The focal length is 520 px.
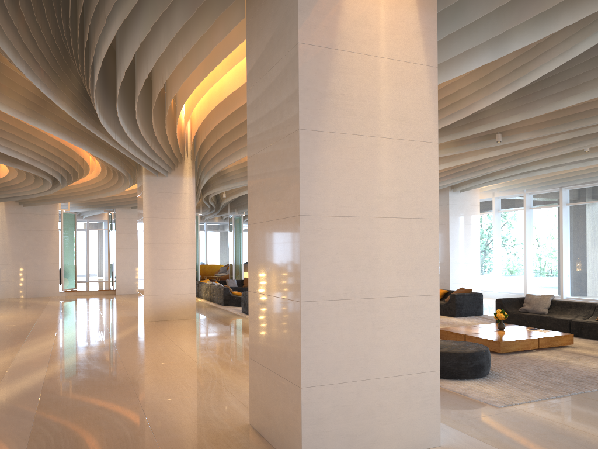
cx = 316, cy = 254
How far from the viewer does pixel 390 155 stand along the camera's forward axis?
4.08 metres

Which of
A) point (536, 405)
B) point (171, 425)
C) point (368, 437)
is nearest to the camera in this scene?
point (368, 437)

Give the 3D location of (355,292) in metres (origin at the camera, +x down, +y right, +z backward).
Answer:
(0.29, 0.30, -3.94)

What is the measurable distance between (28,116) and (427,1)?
5.97 metres

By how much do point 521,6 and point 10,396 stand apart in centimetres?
663

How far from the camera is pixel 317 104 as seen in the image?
12.5 ft

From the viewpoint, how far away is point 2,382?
21.5ft

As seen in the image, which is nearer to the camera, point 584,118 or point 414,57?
point 414,57

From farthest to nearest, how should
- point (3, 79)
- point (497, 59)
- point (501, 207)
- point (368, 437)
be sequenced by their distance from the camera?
point (501, 207) > point (3, 79) > point (497, 59) > point (368, 437)

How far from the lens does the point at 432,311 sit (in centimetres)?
425

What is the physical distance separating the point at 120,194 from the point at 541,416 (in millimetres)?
17514

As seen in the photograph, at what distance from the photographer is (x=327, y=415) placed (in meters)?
3.84

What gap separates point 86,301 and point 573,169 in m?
16.1

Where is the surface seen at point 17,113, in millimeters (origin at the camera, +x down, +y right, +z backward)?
(-1939, -4134, -7142)

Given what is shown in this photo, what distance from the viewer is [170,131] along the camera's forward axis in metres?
10.6

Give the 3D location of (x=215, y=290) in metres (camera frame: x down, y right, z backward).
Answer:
(1.15, -3.26, -16.69)

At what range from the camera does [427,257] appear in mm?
4228

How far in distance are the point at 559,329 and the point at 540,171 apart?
181 inches

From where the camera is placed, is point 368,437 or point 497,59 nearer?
point 368,437

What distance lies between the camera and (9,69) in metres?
6.50

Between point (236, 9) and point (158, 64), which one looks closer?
point (236, 9)

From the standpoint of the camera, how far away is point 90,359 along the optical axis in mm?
7958

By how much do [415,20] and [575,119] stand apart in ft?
15.8
